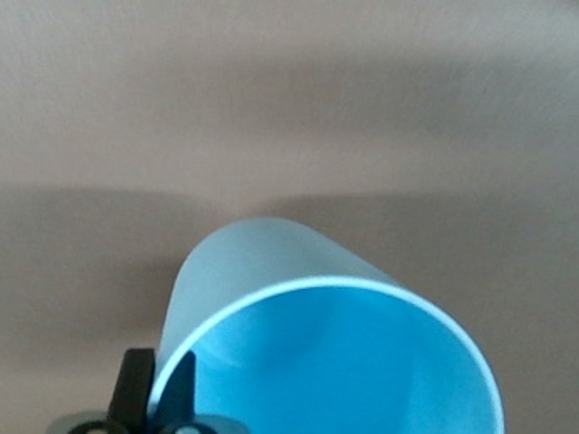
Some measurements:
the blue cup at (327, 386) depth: 214mm
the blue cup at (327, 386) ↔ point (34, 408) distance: 132mm
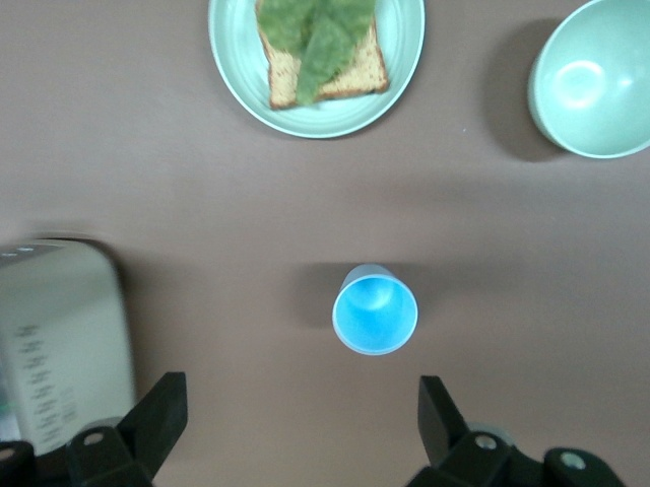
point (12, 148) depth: 415mm
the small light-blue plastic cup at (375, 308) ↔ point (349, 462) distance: 207mm
